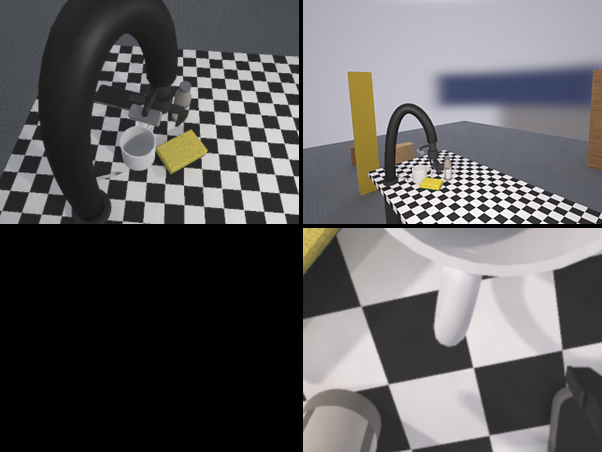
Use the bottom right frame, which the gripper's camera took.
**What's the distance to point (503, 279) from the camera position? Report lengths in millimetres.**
178 millimetres

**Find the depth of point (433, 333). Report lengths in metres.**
0.190 metres

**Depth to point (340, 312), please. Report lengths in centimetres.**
18.4 centimetres

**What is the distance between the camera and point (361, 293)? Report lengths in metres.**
0.180 metres

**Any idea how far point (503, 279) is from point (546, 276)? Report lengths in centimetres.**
2.1 centimetres

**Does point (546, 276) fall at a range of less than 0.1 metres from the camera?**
No

